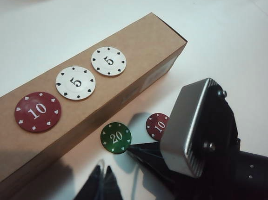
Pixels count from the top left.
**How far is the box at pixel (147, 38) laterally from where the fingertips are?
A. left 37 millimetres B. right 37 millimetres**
B

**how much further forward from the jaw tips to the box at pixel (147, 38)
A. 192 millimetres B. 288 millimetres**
A

